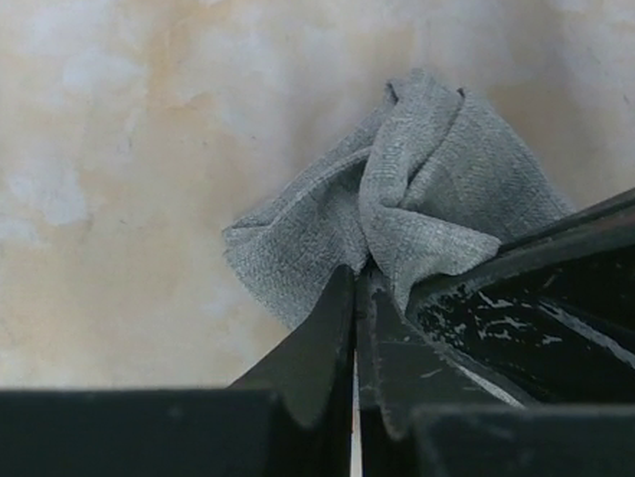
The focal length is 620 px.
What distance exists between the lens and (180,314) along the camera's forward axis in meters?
0.175

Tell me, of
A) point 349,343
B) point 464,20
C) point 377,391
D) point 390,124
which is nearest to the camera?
point 377,391

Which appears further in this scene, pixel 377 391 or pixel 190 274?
pixel 190 274

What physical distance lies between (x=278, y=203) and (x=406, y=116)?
4.2 centimetres

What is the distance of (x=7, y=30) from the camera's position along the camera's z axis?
0.168 m

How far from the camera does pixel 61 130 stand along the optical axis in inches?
6.70

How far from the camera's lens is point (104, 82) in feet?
0.562

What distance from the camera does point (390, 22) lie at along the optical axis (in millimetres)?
182

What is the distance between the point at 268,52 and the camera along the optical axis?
17.7 centimetres

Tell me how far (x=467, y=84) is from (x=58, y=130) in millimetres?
117

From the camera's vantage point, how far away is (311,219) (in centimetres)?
15.6

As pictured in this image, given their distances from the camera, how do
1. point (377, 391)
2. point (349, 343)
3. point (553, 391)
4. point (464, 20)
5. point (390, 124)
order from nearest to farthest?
point (377, 391)
point (349, 343)
point (553, 391)
point (390, 124)
point (464, 20)

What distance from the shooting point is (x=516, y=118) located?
0.615 feet

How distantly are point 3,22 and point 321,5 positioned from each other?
8.6 cm

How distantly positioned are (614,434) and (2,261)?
168mm

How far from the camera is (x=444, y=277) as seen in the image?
0.144 m

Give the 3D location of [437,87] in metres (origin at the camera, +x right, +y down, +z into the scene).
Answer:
(0.032, -0.040, 0.160)

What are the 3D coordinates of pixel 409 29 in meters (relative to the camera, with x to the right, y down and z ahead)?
(0.028, -0.063, 0.183)

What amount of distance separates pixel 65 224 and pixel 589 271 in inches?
5.17

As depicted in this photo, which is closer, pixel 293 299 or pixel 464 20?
pixel 293 299

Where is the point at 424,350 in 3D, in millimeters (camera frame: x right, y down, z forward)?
(16, 17, 94)

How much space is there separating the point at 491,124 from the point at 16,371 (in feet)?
0.457

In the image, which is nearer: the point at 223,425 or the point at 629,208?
the point at 223,425
